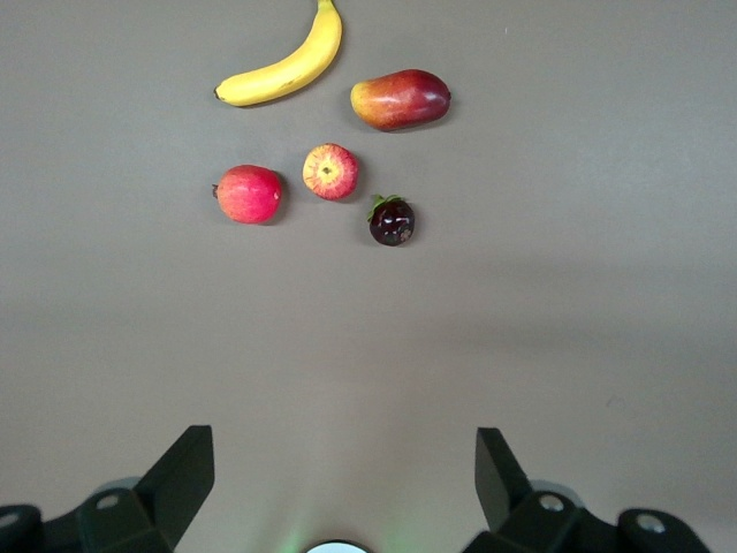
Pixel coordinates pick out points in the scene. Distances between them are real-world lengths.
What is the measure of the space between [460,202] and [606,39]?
26.9cm

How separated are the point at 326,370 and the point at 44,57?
1.899 feet

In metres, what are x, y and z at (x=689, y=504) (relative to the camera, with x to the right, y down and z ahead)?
(0.476, 0.334, 0.665)

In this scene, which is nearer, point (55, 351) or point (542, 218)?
point (542, 218)

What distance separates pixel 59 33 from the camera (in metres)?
0.594

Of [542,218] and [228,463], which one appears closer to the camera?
[542,218]

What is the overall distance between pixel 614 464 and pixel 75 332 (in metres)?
0.837

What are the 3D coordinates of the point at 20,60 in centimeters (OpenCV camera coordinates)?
(-47.8, -30.0, 60.3)

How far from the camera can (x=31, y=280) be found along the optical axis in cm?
66.0

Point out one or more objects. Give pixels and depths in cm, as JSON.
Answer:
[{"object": "apple", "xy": [332, 172], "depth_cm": 54.3}, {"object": "banana", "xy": [282, 66], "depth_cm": 55.0}]

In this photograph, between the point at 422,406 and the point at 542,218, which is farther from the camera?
the point at 422,406

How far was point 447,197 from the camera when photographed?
0.604 metres

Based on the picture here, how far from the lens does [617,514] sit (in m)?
0.676

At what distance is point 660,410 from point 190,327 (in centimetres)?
69.8

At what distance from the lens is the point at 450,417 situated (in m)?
0.663

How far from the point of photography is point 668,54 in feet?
1.827

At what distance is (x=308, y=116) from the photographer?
595mm

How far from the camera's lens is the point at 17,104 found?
2.013ft
